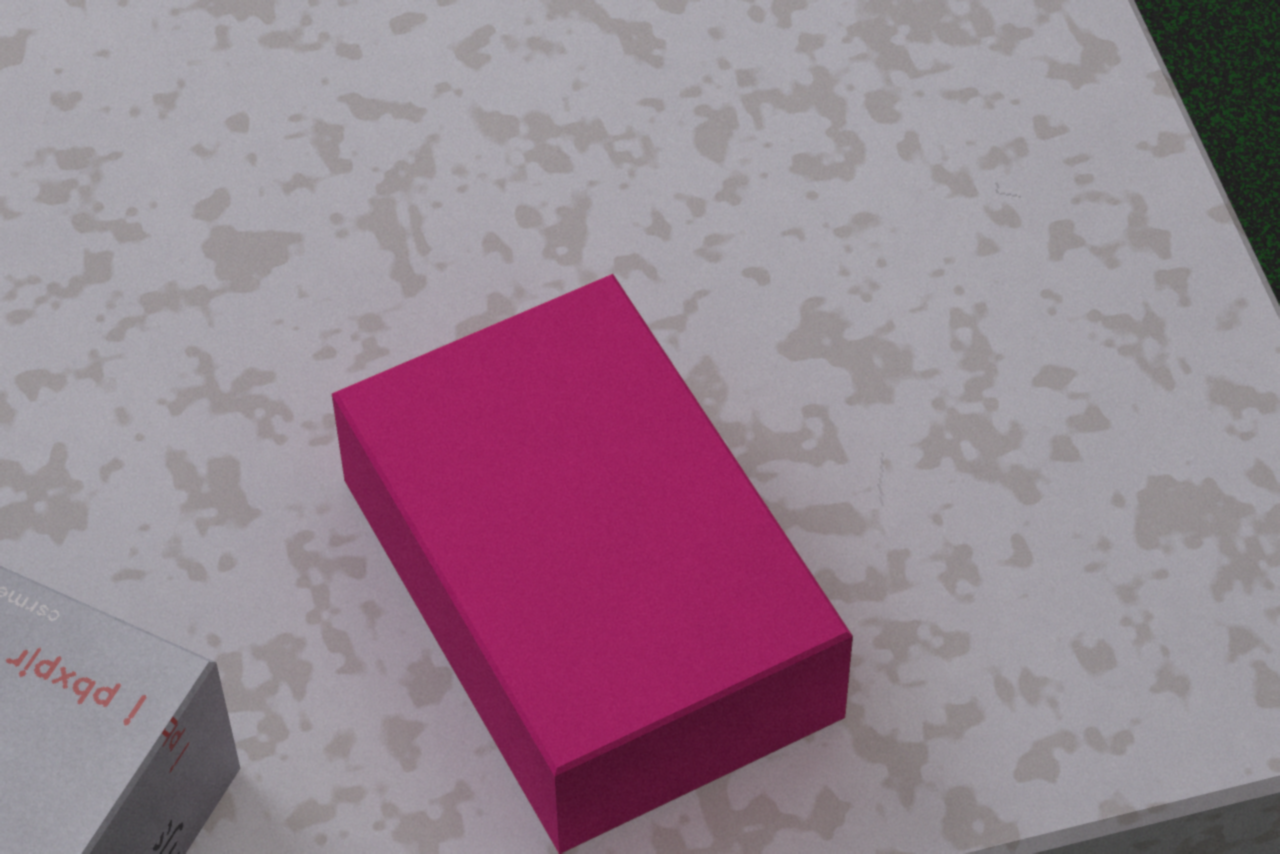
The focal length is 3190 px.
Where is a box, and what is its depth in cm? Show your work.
Pixel: (592, 560)
Edges: (469, 334), (723, 775)
Span in the image = sqrt((723 - 469)**2 + (775 - 334)**2) = 509 px
Real span ~ 8.6 cm
Depth = focal length * real span / span in the image = 3190 * 8.6 / 509 = 53.9 cm
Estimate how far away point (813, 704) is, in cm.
51.8
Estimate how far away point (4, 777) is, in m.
0.48
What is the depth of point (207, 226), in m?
0.59
